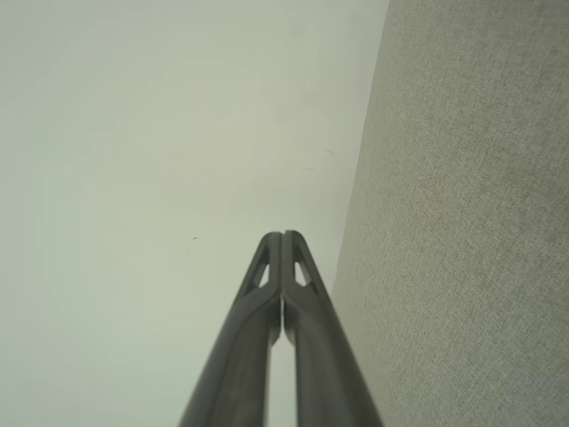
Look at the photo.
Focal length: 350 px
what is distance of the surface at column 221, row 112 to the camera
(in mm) 494 millimetres
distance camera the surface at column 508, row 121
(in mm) 183 millimetres
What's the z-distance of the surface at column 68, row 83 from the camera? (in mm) 469 millimetres
